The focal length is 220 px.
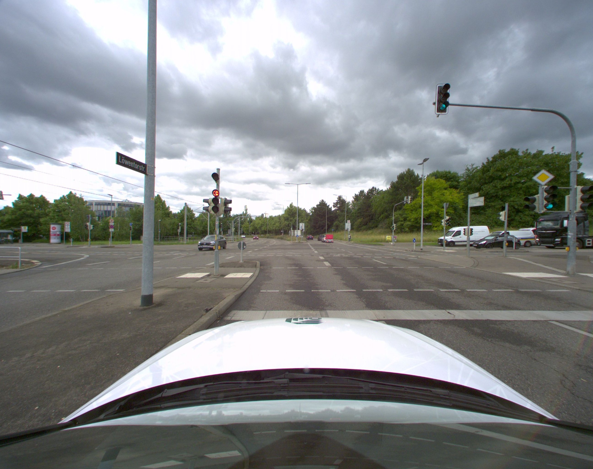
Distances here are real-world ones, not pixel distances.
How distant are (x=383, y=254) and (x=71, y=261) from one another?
20734mm

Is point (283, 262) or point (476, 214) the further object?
point (476, 214)

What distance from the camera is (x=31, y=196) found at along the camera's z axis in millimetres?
53765

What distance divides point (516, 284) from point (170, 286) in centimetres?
1003

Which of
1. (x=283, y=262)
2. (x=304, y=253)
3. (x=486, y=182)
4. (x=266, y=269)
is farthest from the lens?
(x=486, y=182)

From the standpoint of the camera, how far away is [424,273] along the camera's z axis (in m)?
8.50

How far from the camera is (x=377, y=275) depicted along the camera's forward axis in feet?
26.5

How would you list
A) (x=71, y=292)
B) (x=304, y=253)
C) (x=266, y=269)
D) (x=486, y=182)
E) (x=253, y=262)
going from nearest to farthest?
(x=71, y=292)
(x=266, y=269)
(x=253, y=262)
(x=304, y=253)
(x=486, y=182)

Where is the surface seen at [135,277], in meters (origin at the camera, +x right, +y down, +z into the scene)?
(-6.03, 1.60, 8.10)

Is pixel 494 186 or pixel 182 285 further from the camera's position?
pixel 494 186

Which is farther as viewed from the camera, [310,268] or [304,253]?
[304,253]

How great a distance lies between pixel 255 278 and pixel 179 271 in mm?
4020

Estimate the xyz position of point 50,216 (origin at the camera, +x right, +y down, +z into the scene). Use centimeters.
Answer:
(-6351, -406, 5624)

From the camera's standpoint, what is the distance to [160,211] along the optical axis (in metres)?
61.0

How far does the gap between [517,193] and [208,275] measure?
182 feet

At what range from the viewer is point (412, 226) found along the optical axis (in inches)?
1903

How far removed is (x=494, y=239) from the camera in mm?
22035

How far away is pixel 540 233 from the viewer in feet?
76.2

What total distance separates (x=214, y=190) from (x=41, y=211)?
7660cm

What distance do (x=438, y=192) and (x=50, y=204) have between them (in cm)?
9227

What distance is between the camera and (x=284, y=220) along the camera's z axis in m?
62.1

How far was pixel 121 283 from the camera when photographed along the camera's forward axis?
23.5 ft

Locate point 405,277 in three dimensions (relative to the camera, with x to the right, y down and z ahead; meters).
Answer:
(3.59, 1.51, 7.58)
